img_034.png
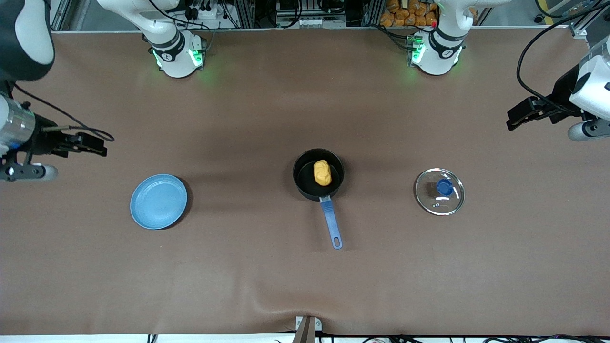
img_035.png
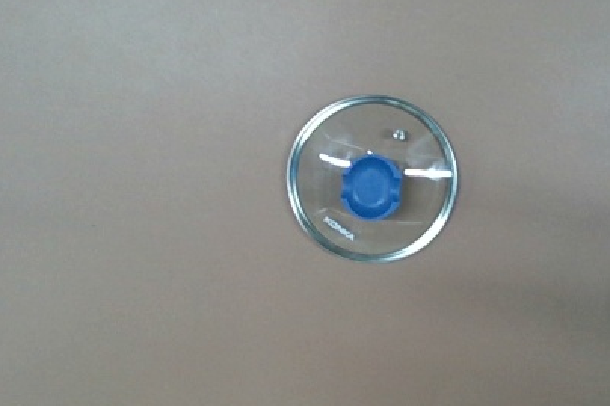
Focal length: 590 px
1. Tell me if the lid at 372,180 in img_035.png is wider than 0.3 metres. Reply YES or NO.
NO
